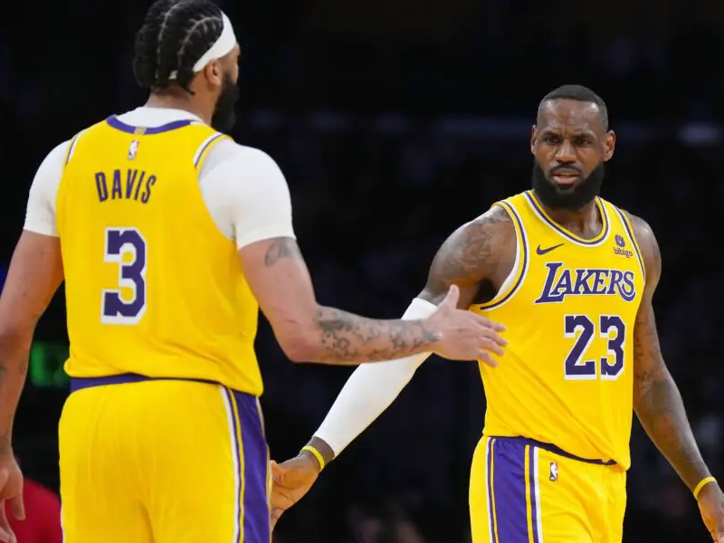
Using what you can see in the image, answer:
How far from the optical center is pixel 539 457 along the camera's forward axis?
995 cm

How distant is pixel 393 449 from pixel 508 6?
9.69 metres

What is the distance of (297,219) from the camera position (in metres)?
28.9

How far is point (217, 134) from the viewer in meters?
7.69

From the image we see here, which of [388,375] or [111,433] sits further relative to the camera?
[388,375]

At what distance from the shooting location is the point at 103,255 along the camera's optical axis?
7.54 meters

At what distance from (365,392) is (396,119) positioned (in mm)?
20691

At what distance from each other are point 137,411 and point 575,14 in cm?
2761

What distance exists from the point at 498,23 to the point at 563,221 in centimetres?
2274

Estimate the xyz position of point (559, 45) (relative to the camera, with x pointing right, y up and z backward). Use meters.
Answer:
(2.30, 2.63, -32.20)

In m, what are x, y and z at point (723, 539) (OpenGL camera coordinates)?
(1.38, -1.02, -10.56)

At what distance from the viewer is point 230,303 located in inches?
299

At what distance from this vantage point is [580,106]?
10.7 meters

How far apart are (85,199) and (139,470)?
2.56 feet

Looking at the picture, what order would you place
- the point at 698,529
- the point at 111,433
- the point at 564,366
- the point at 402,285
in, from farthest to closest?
the point at 402,285
the point at 698,529
the point at 564,366
the point at 111,433

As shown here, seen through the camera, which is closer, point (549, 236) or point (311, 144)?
point (549, 236)

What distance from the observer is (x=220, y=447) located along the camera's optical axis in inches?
295

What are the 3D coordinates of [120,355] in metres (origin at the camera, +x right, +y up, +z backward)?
(-0.65, -0.23, -7.49)

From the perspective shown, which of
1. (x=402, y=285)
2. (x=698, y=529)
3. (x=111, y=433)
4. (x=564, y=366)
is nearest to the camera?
(x=111, y=433)

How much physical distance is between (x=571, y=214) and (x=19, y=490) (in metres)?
3.15

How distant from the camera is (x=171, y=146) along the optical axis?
300 inches

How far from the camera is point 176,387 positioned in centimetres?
744

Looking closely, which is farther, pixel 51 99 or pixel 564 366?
pixel 51 99
